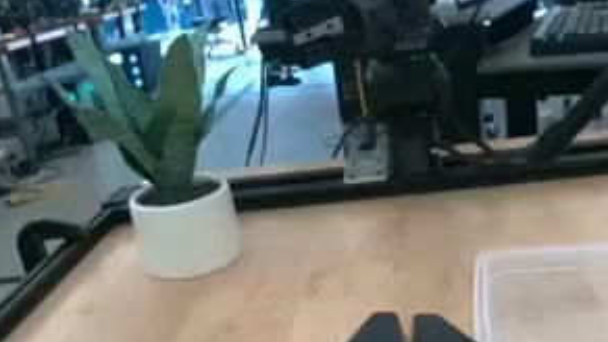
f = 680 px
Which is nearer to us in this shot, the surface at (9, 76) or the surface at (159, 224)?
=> surface at (159, 224)
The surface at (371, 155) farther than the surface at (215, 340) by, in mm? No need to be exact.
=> 326
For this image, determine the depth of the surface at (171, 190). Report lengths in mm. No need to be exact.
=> 643
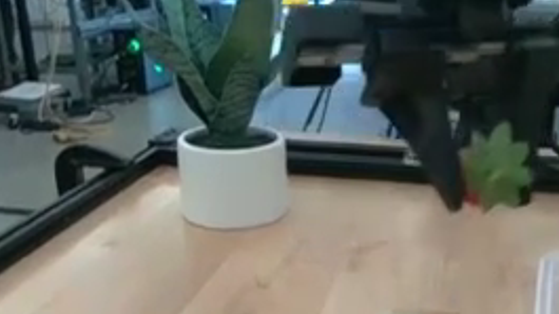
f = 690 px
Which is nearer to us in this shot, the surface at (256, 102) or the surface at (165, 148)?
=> surface at (256, 102)
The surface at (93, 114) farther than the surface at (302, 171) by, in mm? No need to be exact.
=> 3341
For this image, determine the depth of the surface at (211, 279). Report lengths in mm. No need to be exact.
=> 515
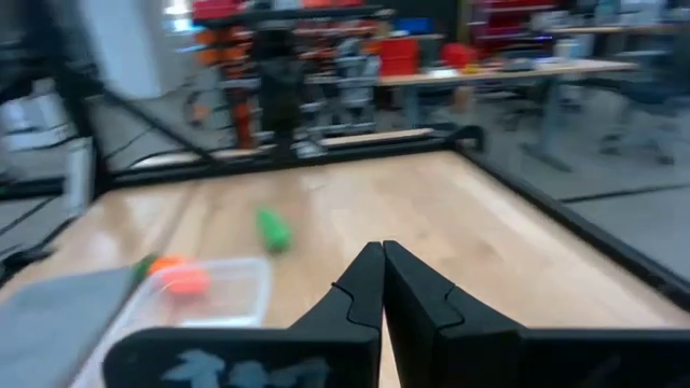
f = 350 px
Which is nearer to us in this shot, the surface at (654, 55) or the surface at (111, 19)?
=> surface at (654, 55)
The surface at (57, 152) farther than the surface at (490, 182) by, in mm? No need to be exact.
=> 2570
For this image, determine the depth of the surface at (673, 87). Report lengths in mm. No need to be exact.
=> 2293
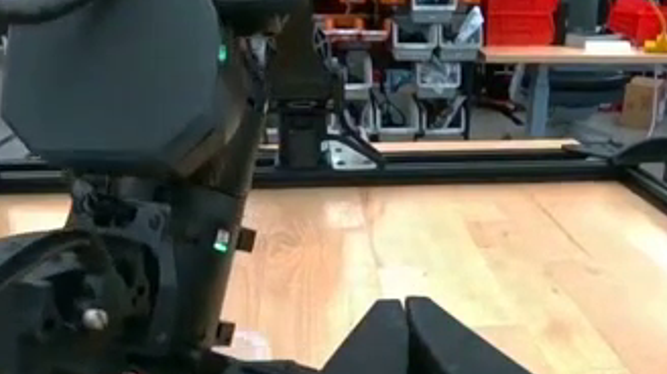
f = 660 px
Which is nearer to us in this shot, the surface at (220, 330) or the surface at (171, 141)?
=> surface at (171, 141)
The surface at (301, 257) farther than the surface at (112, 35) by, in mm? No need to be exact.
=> 359
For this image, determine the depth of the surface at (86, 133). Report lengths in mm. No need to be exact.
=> 186
